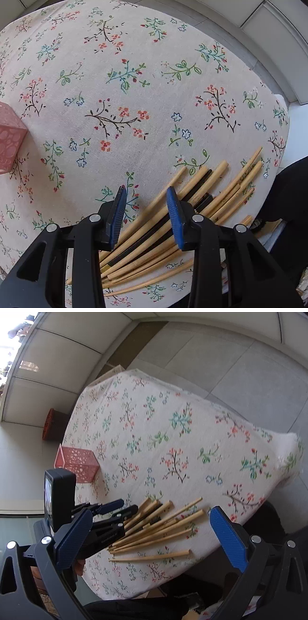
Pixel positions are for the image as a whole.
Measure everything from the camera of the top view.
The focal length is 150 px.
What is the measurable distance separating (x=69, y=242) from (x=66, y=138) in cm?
10.2

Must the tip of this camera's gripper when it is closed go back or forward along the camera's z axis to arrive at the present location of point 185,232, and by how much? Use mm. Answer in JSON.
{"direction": "back", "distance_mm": 59}

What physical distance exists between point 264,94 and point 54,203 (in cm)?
30.1

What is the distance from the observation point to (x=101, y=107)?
0.130m

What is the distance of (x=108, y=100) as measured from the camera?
0.430 feet

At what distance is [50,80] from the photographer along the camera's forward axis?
4.85 inches

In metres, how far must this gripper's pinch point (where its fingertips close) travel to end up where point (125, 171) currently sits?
0.028

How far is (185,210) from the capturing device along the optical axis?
0.090 m

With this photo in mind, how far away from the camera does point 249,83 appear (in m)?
0.146

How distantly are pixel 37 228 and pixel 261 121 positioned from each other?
0.320 m

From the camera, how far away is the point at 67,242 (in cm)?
6.1

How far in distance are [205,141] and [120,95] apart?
96 millimetres

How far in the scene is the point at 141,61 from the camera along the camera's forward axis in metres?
0.133

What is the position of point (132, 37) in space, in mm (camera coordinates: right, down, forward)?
(-24, -138, 132)

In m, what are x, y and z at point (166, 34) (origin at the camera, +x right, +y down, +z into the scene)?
(0.017, -0.147, 0.135)

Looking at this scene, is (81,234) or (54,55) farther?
(54,55)

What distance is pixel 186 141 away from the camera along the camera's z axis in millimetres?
139

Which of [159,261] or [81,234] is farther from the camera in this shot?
[159,261]

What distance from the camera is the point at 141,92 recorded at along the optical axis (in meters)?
0.134

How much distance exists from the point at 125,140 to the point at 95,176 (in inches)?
1.75

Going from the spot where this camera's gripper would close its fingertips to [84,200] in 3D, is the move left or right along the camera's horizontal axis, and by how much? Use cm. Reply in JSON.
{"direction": "left", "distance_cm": 6.4}

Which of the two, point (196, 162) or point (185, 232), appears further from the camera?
point (196, 162)

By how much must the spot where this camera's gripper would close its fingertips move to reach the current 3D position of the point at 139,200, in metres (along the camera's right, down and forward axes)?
(-0.008, 0.009, 0.005)

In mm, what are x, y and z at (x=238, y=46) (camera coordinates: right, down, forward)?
(378, -471, 429)

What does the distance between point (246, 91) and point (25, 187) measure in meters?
0.298
